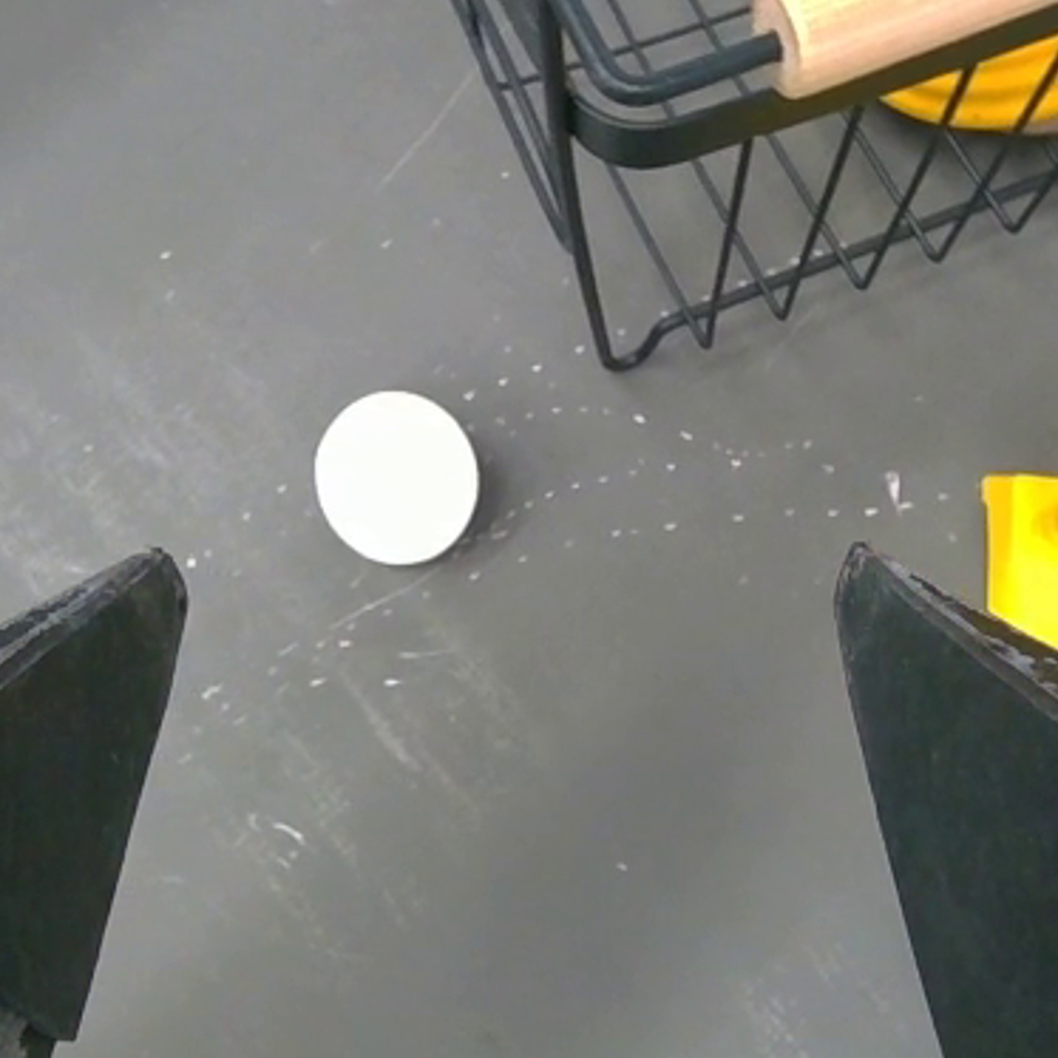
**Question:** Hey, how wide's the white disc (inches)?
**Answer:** approx. 2.0 inches

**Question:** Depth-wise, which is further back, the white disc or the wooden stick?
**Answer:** the white disc

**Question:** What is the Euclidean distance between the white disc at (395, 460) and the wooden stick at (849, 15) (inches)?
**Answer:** approx. 8.2 inches

